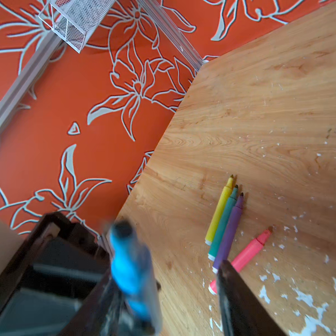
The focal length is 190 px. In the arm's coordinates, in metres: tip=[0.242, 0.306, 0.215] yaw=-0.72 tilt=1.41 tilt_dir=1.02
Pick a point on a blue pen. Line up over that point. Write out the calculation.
Blue pen: pixel (129, 267)
Spot straight below the gripper: (318, 330)
Gap right in the image ≈ 0.018 m, ignoring height (the point only appears left of the landing spot because of the viewpoint)
Gap up in the image ≈ -0.013 m, ignoring height (the point only appears above the landing spot because of the viewpoint)
Image right, in the arm's axes = (cos(yaw), sin(yaw)) = (cos(-0.72), sin(-0.72)) = (0.752, -0.659)
Image up, in the arm's axes = (-sin(yaw), cos(yaw)) = (0.659, 0.752)
Move = gap right * image right + gap up * image up = 0.018 * (0.752, -0.659) + (-0.013) * (0.659, 0.752) = (0.005, -0.022) m
Goal = tip + move = (0.242, 0.306) + (0.005, -0.022) = (0.247, 0.284) m
Length of the move = sqrt(0.005^2 + (-0.022)^2) = 0.023 m
Lined up already (within 0.02 m)? 0.023 >= 0.02, so no
